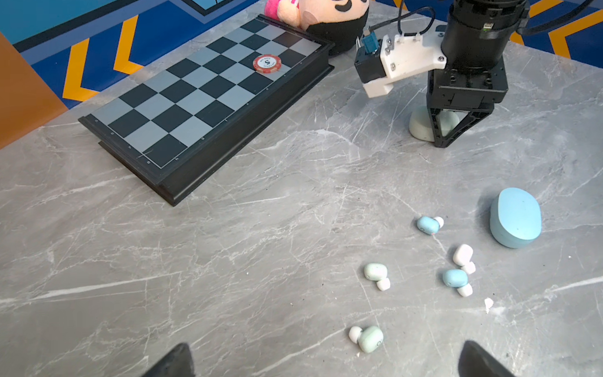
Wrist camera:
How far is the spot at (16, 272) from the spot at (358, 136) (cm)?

38.9 cm

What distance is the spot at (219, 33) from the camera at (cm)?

54.6 cm

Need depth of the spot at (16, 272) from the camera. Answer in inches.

11.5 in

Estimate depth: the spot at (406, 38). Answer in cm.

28.1 cm

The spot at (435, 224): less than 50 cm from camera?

Yep

